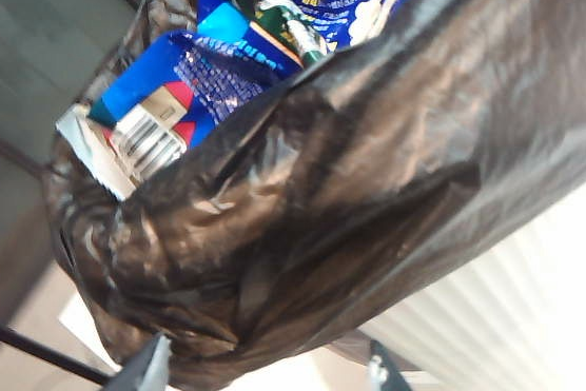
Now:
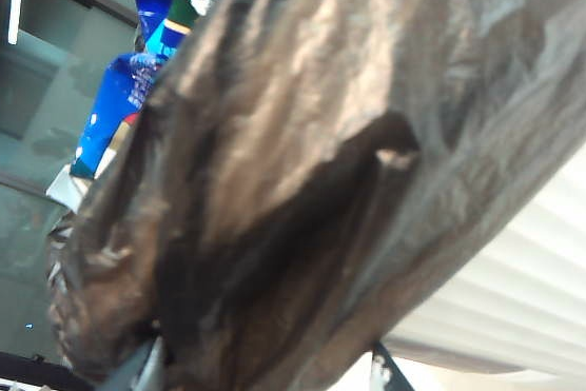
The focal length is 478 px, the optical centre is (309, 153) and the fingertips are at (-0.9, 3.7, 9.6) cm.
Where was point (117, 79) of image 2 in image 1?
[169, 50]
